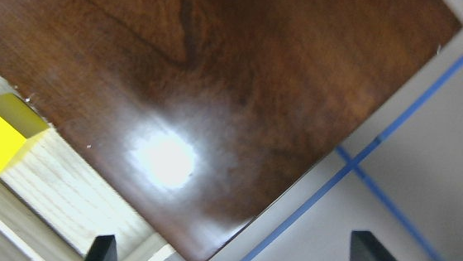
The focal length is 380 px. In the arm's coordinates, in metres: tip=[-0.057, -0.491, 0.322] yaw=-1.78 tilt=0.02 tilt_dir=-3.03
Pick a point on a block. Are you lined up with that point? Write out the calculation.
Block: at (1, 128)
Where the gripper would land: (216, 161)
Offset right in the image ≈ -0.203 m
Offset up in the image ≈ 0.011 m
Image right, in the arm's axes = (cos(yaw), sin(yaw)) = (cos(-1.78), sin(-1.78)) = (-0.208, -0.978)
Image up, in the arm's axes = (-sin(yaw), cos(yaw)) = (0.978, -0.208)
Move = offset right · image right + offset up · image up = -0.203 · (-0.208, -0.978) + 0.011 · (0.978, -0.208) = (0.053, 0.196) m
Target = tip + move = (-0.057, -0.491) + (0.053, 0.196) = (-0.004, -0.295) m
Length of the move = √(0.053² + 0.196²) = 0.203 m
Lined up (within 0.02 m)? 0.203 ≥ 0.02, so no
